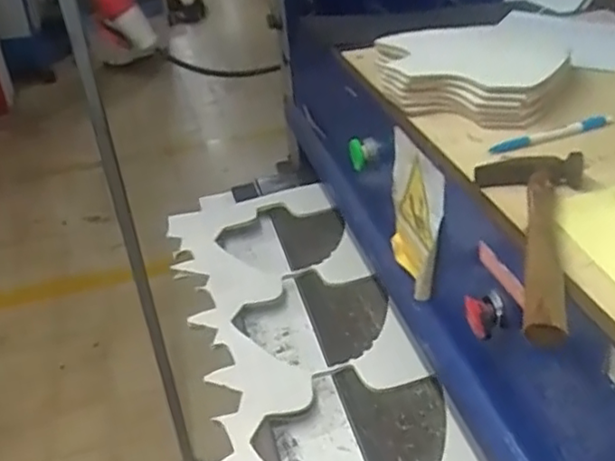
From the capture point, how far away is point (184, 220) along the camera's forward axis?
3.918ft

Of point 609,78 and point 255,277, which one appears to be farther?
point 255,277

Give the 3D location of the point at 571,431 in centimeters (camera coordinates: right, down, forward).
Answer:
(19.2, 14.6, 47.9)

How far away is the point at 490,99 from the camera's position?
66.6cm

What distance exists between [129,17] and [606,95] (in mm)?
794

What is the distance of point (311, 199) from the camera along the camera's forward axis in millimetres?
1204

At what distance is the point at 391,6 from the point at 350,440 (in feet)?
2.27

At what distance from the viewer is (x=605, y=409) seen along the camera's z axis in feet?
1.40

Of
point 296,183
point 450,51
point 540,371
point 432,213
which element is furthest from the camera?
point 296,183

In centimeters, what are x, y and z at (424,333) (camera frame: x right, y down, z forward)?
(13.2, 11.6, 74.4)

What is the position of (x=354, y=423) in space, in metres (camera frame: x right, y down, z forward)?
(0.055, 0.227, 0.772)

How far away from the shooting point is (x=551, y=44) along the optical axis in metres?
0.92

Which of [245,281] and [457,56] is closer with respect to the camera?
[457,56]

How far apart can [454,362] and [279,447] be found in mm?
244

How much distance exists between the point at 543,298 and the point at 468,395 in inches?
11.04

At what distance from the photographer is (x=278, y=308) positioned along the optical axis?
96.3 cm

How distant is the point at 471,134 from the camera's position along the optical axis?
0.68m

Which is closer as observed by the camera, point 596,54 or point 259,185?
point 596,54

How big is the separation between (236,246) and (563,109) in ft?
1.99

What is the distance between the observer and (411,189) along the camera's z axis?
2.275 ft

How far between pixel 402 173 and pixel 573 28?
16.86 inches

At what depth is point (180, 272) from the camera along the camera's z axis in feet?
3.45

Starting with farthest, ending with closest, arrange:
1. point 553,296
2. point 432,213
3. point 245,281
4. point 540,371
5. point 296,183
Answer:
point 296,183
point 245,281
point 432,213
point 540,371
point 553,296
